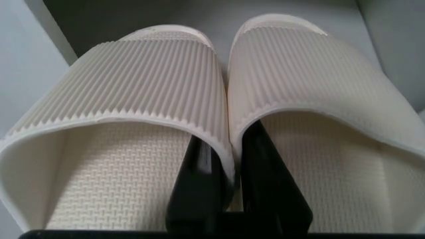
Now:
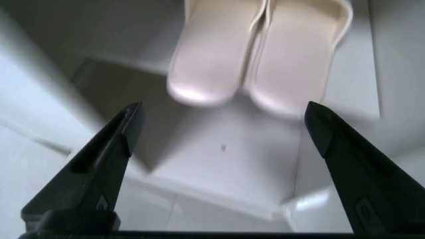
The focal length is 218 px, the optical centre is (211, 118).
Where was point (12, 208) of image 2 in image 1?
out of view
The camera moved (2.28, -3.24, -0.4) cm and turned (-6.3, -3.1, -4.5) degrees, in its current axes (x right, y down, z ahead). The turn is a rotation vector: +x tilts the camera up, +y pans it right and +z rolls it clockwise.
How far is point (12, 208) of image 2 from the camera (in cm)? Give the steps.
Match in image 1: out of view, so can't triangulate
Depth by eye ~ 47.8 cm
